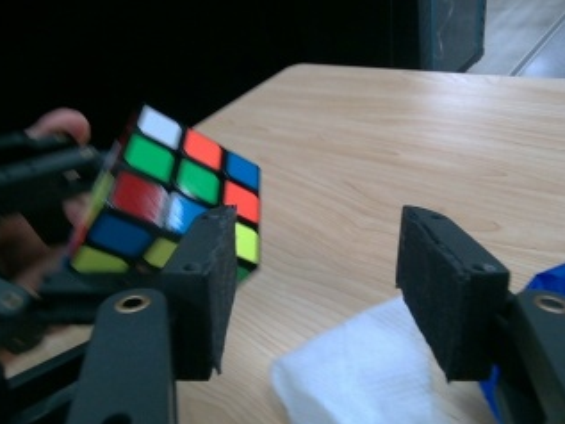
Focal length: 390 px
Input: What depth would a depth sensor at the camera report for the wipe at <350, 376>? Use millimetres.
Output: 219 mm
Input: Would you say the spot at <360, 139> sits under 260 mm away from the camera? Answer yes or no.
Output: No
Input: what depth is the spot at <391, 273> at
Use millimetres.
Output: 272 mm
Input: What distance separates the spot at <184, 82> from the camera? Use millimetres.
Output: 1167 mm
